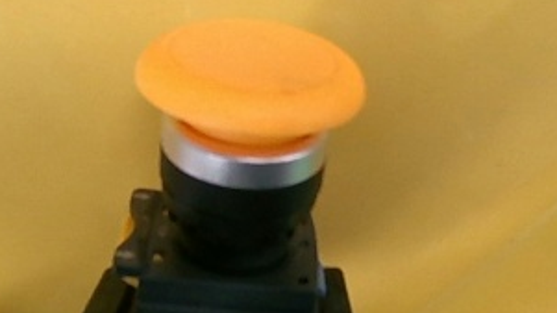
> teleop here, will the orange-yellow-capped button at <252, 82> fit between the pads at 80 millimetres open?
yes
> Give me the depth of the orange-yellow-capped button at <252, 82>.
4.7 inches
